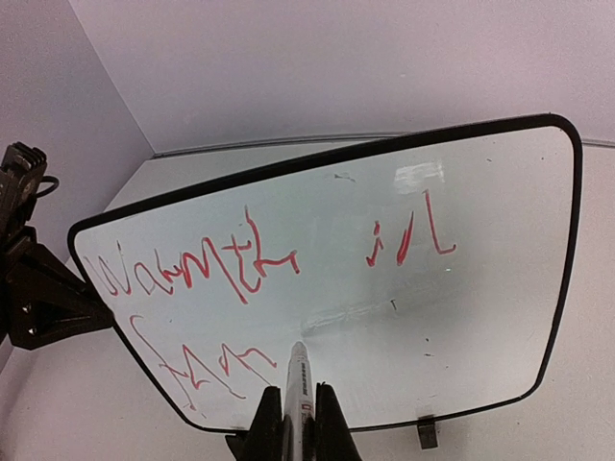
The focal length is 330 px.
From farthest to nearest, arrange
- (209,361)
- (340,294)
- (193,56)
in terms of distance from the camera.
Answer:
(193,56) > (209,361) > (340,294)

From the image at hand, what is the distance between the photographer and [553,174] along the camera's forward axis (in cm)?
12.5

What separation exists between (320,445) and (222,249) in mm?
117

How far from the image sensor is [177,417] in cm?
28.8

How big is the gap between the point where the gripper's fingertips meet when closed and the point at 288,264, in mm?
80

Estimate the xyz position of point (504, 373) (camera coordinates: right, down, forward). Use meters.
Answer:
(0.142, 0.098, 0.186)

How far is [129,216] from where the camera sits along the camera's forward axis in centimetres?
16.5

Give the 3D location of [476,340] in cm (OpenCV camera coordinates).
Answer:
(10.6, 6.6, 17.4)

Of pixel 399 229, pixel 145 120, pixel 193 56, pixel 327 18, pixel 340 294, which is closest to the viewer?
pixel 399 229

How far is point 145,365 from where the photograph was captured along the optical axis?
0.727 feet

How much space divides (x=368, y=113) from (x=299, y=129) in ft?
0.450

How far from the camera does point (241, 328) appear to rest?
190 millimetres

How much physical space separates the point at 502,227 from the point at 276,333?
13.7 centimetres

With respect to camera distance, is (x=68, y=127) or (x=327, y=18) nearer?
(x=327, y=18)

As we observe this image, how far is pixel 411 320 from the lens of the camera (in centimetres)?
17.2

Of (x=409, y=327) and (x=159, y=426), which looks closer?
(x=409, y=327)

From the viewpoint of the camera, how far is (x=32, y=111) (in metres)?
0.465

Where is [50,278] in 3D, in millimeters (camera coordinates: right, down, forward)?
(-171, 32, 181)

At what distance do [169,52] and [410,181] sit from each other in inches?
23.35

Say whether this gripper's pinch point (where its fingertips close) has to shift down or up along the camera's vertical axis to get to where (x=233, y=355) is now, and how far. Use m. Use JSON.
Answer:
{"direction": "down", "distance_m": 0.029}

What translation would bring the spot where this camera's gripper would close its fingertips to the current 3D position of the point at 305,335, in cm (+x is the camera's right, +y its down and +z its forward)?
(0.0, 0.9, 9.2)

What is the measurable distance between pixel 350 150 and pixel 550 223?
111mm

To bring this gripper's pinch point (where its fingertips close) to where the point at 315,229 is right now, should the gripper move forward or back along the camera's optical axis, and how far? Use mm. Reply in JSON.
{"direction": "forward", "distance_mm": 60}

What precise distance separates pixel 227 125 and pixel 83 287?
51.8 cm

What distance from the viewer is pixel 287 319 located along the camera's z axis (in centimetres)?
18.2

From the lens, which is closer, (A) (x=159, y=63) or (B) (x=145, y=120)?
(A) (x=159, y=63)

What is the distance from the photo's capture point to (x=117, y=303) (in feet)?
0.645
